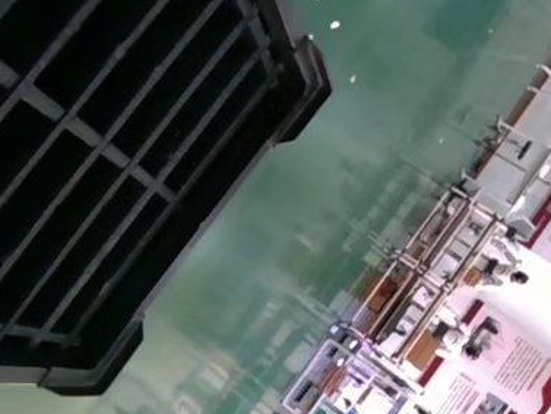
The distance from the camera to point [392, 29] is 3.00 m.
The estimated depth of point [268, 56] from the camera is 0.46 m.
Of point [483, 310] and point [274, 132], the one in front from the camera's view is point [274, 132].
Measured from the camera, point [322, 43] is 2.48 m away.
